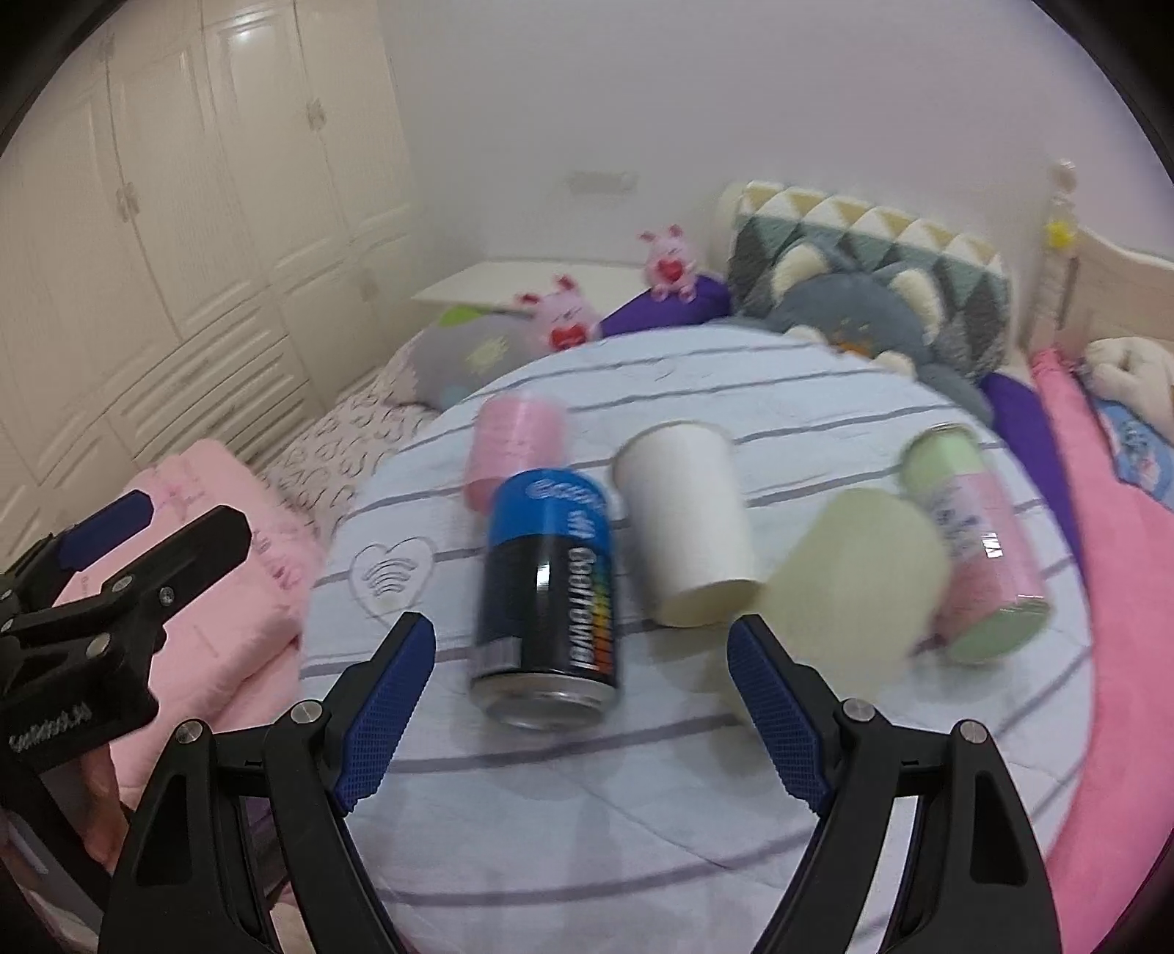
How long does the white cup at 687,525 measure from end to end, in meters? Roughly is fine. 0.10 meters.
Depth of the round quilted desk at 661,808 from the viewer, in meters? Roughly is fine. 0.16 meters.
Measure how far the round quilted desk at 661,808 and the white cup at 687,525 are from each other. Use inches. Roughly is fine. 5 inches.
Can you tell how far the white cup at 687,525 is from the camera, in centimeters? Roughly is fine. 20 centimeters.
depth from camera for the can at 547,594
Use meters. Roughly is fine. 0.18 meters.
